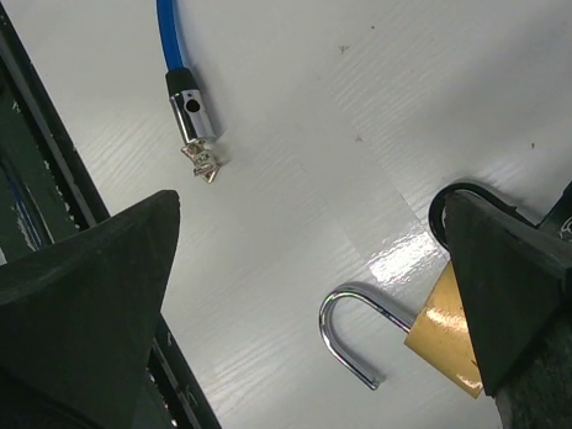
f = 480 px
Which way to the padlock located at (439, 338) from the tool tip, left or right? right
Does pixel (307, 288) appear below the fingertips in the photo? yes
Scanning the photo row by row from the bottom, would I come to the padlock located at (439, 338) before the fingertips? yes
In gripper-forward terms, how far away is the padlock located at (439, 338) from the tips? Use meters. 0.012 m
